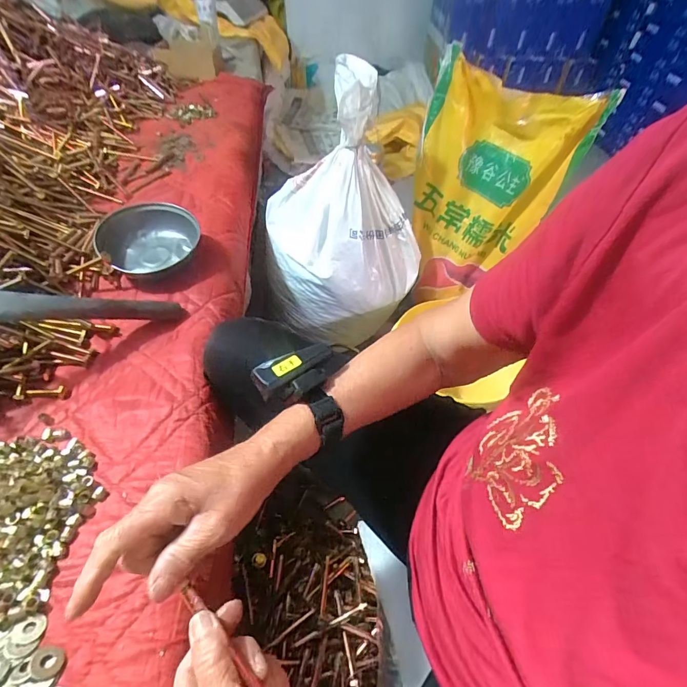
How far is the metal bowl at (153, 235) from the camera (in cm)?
61.4
